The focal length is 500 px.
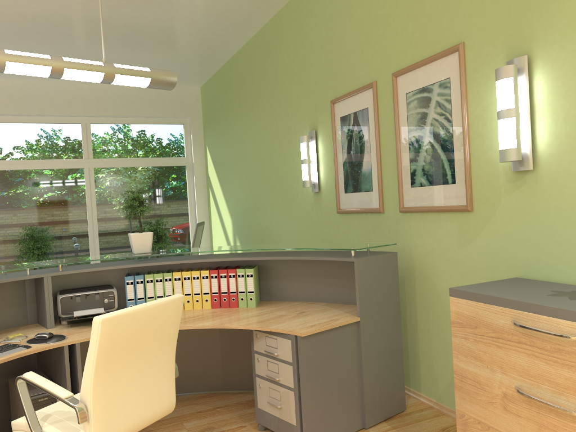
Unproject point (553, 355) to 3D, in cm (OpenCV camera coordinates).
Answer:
(105, 55, 197)

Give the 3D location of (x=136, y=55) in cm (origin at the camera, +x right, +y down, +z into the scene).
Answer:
(-199, -210, 654)

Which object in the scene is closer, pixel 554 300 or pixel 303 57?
pixel 554 300

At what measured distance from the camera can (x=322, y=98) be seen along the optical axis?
457 centimetres

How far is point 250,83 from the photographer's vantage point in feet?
20.5

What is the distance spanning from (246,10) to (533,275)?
13.1 ft

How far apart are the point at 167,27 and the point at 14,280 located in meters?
3.51

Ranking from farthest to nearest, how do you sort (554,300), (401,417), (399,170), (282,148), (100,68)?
(282,148), (399,170), (401,417), (100,68), (554,300)

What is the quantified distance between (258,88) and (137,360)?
4405 millimetres

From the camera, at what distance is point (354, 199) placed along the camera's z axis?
164 inches

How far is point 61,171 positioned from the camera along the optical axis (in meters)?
7.70

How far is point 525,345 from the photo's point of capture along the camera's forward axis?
6.87 ft

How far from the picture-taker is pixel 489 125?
2804mm

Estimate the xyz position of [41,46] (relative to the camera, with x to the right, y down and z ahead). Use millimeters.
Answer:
(-2948, -2025, 5976)

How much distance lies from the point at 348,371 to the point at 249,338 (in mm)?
1051

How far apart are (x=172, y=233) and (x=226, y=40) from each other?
3.52 meters

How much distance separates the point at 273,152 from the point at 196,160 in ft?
9.97

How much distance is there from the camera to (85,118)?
25.6 feet

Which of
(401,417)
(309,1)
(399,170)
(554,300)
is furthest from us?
(309,1)

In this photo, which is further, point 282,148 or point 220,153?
point 220,153

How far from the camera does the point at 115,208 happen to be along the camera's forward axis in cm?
802

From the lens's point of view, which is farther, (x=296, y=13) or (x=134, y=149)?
(x=134, y=149)

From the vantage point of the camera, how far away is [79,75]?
9.57 feet
